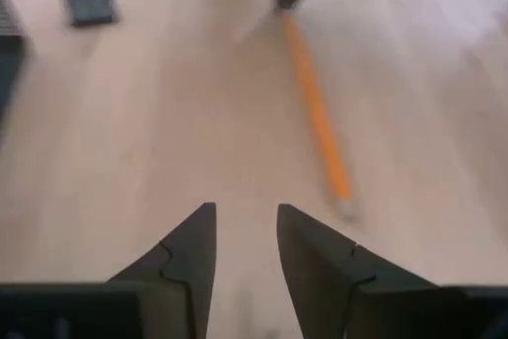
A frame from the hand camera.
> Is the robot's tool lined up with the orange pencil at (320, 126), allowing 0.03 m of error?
no
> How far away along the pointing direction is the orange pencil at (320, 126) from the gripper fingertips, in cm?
9.6 cm
